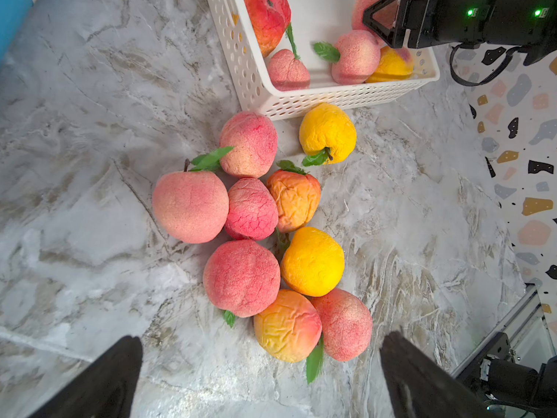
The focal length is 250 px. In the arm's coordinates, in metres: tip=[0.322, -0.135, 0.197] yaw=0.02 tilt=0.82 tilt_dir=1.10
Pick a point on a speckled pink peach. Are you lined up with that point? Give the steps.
Speckled pink peach: at (241, 271)
Spot straight below the gripper: (180, 298)
Offset right in the picture: about 0.040 m
Offset up in the picture: about 0.025 m
Picture right, in the arm's axes = (cos(yaw), sin(yaw)) = (cos(0.02), sin(0.02)) = (1.000, 0.020)
Picture up, in the arm's axes = (-sin(yaw), cos(yaw)) = (-0.020, 1.000)
Move = offset right * picture right + offset up * picture up = 0.040 * (1.000, 0.020) + 0.025 * (-0.020, 1.000) = (0.040, 0.026) m
Goal = tip + move = (0.322, -0.135) + (0.040, 0.026) = (0.362, -0.109) m
Distance to move = sqrt(0.040^2 + 0.026^2) = 0.048 m
Lined up (within 0.02 m)? 0.048 >= 0.02, so no
